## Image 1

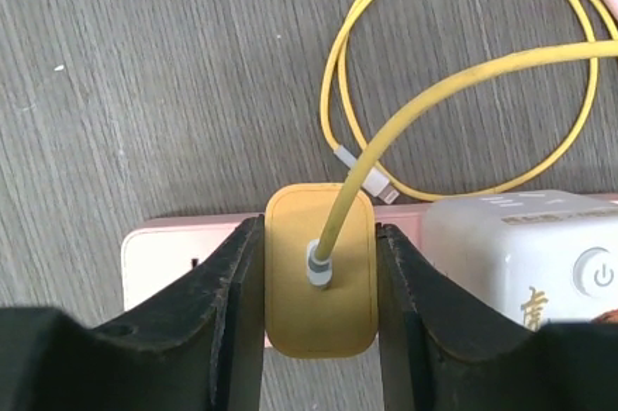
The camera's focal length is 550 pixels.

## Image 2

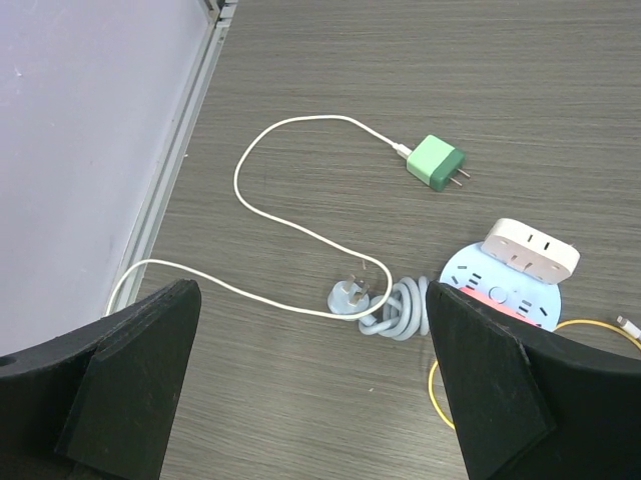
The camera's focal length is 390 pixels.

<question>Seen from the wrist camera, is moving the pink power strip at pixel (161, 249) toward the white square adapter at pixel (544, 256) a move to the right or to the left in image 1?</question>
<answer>Right</answer>
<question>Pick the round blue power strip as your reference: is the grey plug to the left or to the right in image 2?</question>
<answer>Left</answer>
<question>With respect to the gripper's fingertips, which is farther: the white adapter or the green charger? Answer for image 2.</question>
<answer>The green charger</answer>
